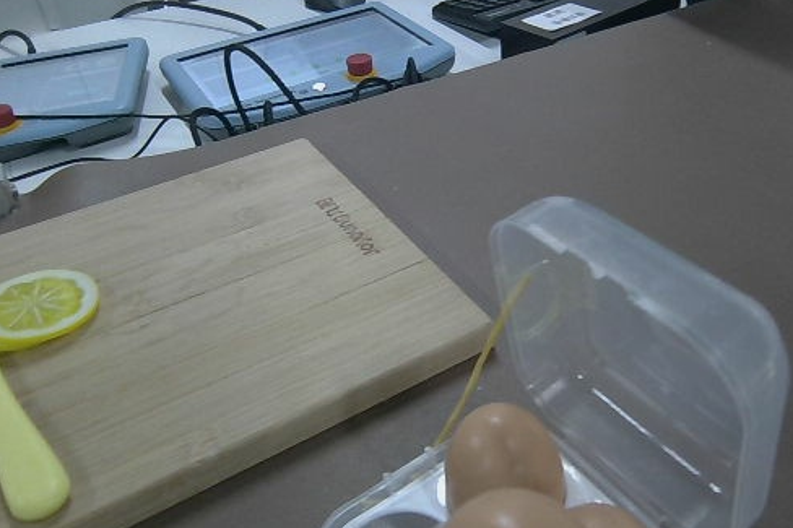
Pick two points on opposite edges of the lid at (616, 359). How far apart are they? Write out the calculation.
Physical size: about 10.4 cm
Edge pixels: (499, 290), (773, 452)
Size in the image = sqrt((773 - 499)^2 + (452 - 290)^2) = 318 px
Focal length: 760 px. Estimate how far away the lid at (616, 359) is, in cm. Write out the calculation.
Distance from the camera = focal length * physical size / size in the image = 760 * 10.4 / 318 = 24.9 cm
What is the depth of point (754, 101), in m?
0.576
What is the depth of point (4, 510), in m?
0.292
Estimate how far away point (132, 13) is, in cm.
112.4
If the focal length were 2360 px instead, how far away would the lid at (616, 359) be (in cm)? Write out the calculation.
Distance from the camera = focal length * physical size / size in the image = 2360 * 10.4 / 318 = 77.2 cm
